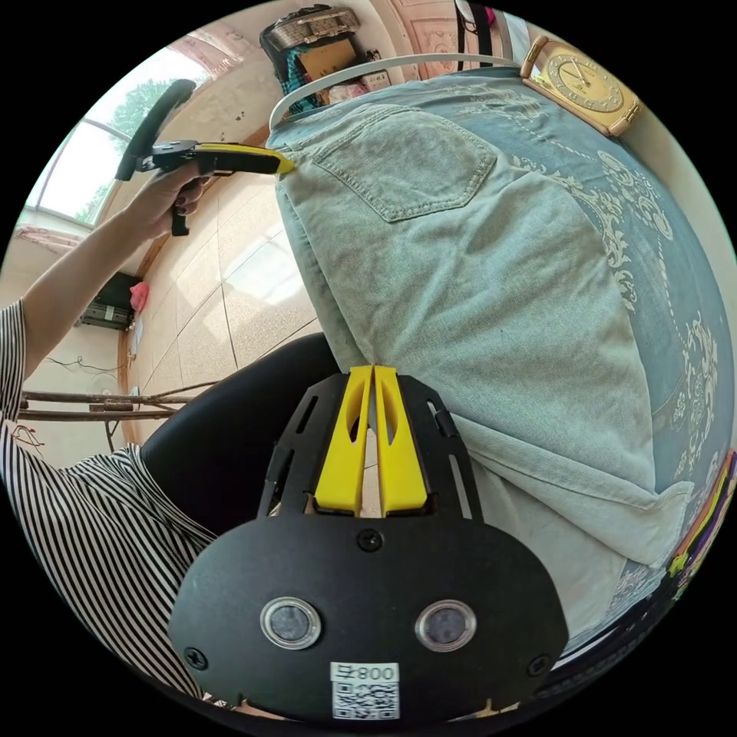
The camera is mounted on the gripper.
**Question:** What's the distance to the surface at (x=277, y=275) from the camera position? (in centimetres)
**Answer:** It's roughly 100.9 cm from the lens.

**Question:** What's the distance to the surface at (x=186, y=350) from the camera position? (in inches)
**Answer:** About 49.2 in from the camera.

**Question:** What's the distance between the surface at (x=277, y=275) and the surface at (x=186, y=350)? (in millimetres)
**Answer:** Roughly 969 mm in a straight line.

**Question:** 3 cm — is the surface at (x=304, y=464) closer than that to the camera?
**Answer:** no

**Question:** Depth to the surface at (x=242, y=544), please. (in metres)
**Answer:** That's 0.040 m.

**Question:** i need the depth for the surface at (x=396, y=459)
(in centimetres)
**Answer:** Roughly 7.2 cm.

